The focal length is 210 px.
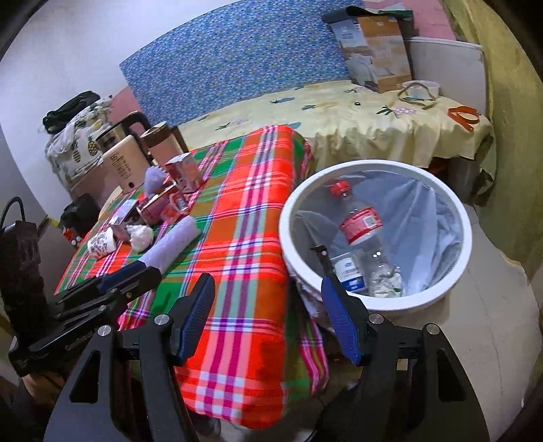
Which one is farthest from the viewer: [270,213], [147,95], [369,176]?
[147,95]

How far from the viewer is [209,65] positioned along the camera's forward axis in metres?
1.16

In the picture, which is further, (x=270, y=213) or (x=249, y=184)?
(x=249, y=184)

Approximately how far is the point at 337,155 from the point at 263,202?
0.46 m

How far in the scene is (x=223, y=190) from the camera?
357mm

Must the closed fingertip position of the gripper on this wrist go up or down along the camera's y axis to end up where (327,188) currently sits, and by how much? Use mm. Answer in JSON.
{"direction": "up", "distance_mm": 94}

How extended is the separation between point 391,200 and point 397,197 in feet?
0.04

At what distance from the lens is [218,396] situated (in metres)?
0.13

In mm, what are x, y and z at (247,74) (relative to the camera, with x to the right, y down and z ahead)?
(-124, -1088, 1224)

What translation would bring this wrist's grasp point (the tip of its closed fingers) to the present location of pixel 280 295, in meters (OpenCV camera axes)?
(0.014, 0.034, 0.073)

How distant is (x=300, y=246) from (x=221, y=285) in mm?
112

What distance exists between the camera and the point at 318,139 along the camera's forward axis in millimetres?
610

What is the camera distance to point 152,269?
0.16m

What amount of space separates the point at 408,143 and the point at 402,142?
0.03m

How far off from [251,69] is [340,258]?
4.844ft

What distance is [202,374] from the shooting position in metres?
0.15

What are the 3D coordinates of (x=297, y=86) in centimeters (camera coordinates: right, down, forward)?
(24.1, -102.4, 127.8)

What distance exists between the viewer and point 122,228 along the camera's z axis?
311 mm

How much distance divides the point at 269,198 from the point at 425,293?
0.759 feet

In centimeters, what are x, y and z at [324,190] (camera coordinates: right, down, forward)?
(9.2, -5.4, 30.9)

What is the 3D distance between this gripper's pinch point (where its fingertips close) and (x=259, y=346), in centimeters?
7.4

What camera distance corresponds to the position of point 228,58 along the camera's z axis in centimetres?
112.6

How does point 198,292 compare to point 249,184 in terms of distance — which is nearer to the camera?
point 198,292

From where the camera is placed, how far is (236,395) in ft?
0.42

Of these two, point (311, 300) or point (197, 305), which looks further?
point (311, 300)

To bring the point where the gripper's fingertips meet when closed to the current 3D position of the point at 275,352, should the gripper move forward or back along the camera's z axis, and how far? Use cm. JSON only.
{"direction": "forward", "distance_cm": 3.3}

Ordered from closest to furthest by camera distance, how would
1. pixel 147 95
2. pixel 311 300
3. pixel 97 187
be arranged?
pixel 311 300
pixel 97 187
pixel 147 95
